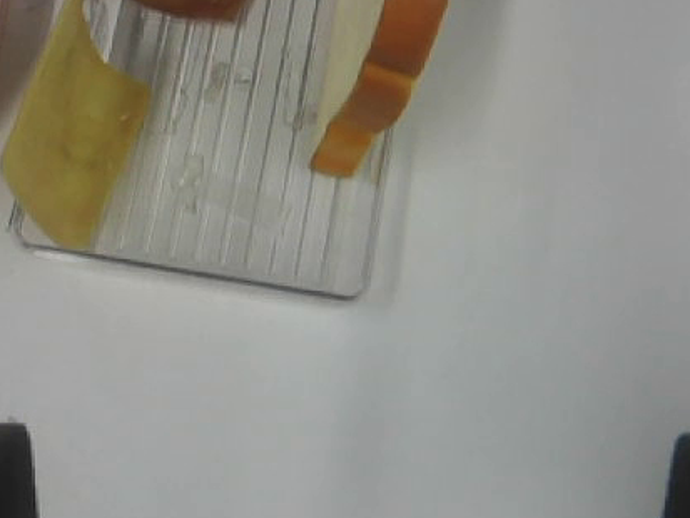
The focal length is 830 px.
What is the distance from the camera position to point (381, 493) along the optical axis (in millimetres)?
342

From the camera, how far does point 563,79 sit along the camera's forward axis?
1.262 ft

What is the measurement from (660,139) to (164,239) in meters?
0.23

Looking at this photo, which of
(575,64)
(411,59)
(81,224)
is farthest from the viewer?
(575,64)

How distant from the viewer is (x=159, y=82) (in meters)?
0.37

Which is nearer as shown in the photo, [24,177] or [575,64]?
[24,177]

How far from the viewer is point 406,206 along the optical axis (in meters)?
0.37

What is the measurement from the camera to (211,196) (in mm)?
359

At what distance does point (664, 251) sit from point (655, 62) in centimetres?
9.0

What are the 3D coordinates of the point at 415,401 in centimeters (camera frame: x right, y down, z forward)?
(3.0, 6.0, 35.0)

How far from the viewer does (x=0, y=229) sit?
0.35 metres

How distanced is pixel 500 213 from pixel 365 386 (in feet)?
0.32

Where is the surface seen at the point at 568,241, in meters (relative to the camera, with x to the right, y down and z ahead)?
(0.100, -0.008, 0.370)

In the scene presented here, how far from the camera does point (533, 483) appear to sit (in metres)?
0.35

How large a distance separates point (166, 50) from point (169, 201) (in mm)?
68

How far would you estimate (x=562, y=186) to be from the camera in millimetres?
375

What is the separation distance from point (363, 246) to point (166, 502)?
0.434ft

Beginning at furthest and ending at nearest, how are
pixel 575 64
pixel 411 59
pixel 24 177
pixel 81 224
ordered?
pixel 575 64
pixel 81 224
pixel 24 177
pixel 411 59

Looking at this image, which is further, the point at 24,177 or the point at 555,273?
the point at 555,273

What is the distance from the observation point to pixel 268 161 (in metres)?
0.36

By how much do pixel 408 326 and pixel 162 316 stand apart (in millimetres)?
103

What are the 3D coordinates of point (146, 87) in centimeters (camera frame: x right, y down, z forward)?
(-8.6, -7.4, 36.3)

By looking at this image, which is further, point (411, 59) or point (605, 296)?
point (605, 296)
